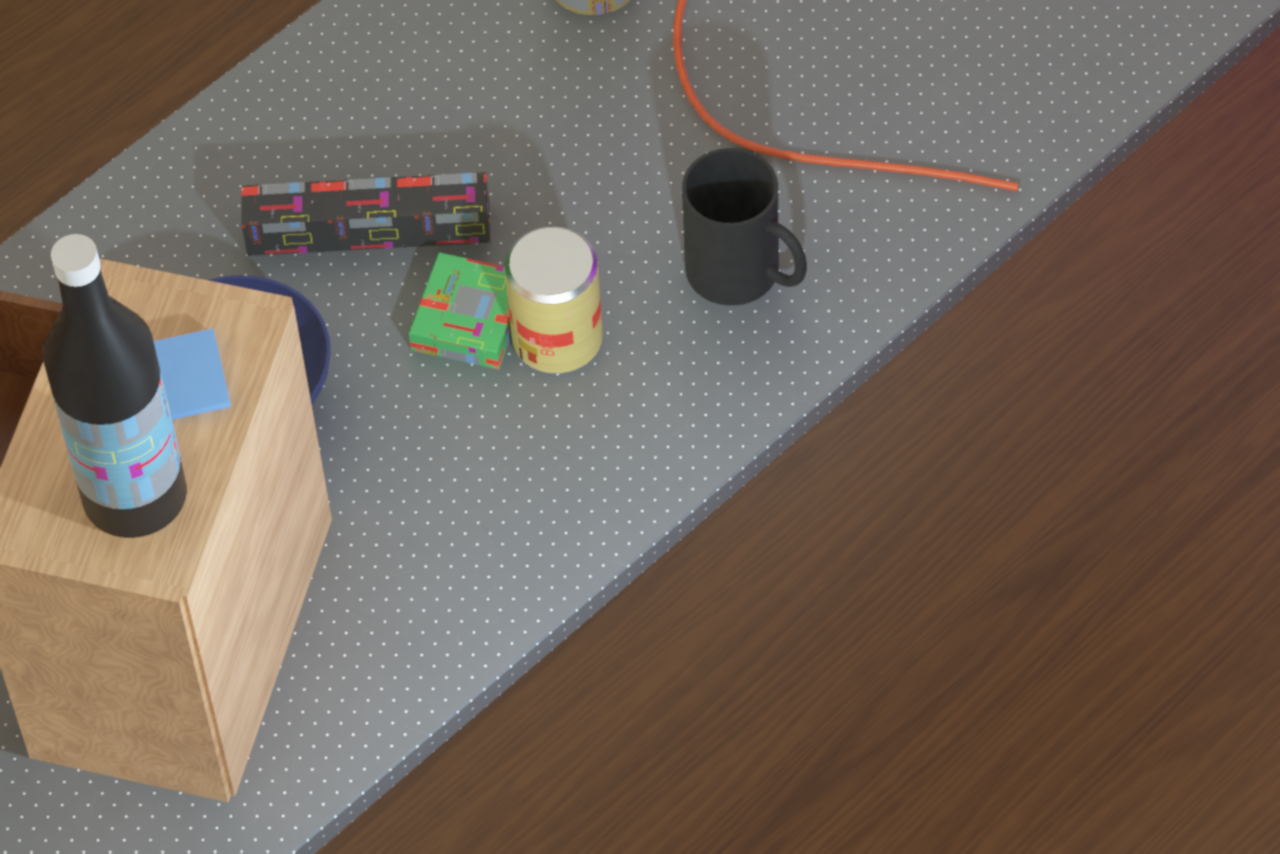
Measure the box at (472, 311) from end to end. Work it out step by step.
Real size ~ 7.5 cm
Endpoints: (421, 300), (509, 319)
Size in pixels = sqrt((509 - 421)**2 + (319 - 300)**2) = 90 px
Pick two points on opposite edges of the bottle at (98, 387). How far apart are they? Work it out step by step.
Real size ~ 7.4 cm
Endpoints: (53, 398), (160, 373)
Size in pixels = sqrt((160 - 53)**2 + (398 - 373)**2) = 110 px
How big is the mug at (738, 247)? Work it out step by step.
Real size ~ 12.9 cm
Endpoints: (705, 154), (757, 298)
Size in pixels = sqrt((757 - 705)**2 + (298 - 154)**2) = 153 px
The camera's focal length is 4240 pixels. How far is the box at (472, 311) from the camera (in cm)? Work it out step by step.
Depth = focal length * real size / size in pixels = 4240 * 7.5 / 90 = 353.3 cm
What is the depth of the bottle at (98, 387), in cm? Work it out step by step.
Depth = focal length * real size / size in pixels = 4240 * 7.4 / 110 = 285.2 cm
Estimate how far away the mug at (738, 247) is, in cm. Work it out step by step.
Depth = focal length * real size / size in pixels = 4240 * 12.9 / 153 = 357.5 cm
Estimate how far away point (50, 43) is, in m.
4.834
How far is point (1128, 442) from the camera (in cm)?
450.1
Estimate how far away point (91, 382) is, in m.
2.859
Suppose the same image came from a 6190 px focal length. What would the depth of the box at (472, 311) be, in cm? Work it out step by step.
Depth = focal length * real size / size in pixels = 6190 * 7.5 / 90 = 515.8 cm
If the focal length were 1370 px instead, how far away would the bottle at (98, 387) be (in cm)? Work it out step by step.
Depth = focal length * real size / size in pixels = 1370 * 7.4 / 110 = 92.2 cm
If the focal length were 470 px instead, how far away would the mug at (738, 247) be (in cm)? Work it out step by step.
Depth = focal length * real size / size in pixels = 470 * 12.9 / 153 = 39.6 cm
